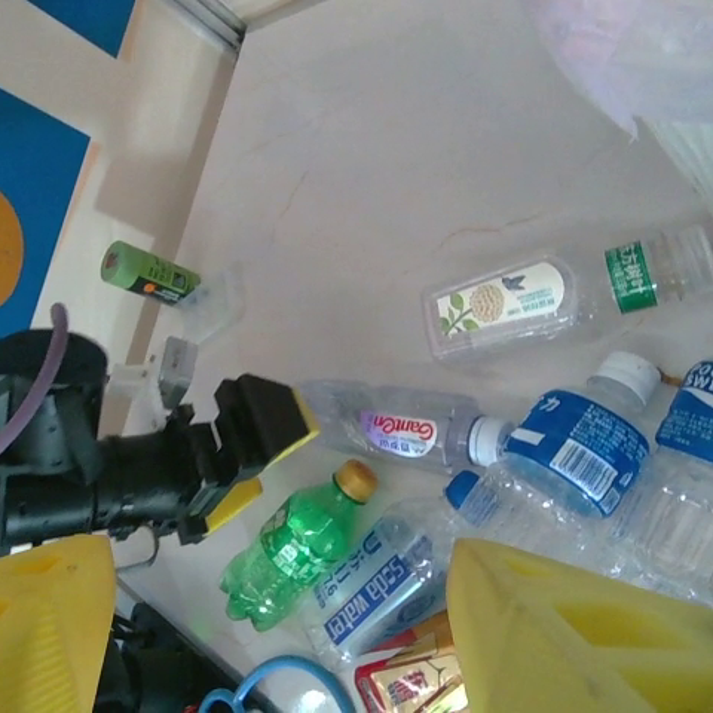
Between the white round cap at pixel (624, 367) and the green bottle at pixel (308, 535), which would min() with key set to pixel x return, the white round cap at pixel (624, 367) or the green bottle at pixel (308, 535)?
the green bottle
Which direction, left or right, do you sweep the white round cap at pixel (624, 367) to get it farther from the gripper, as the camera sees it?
right
